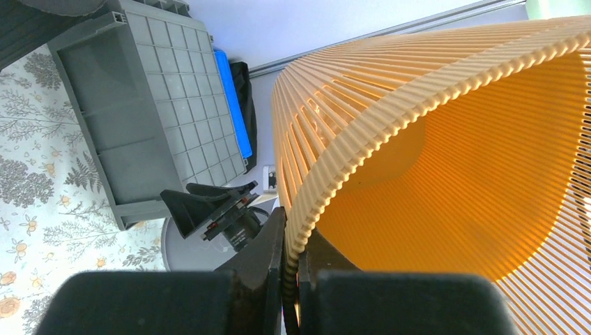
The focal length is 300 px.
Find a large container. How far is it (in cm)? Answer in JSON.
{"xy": [134, 57], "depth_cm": 50.3}
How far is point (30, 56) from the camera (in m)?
0.498
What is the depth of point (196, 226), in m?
0.429
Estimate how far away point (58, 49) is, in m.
0.528
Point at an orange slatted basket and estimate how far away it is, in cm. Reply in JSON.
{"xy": [431, 134], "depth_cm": 23.1}
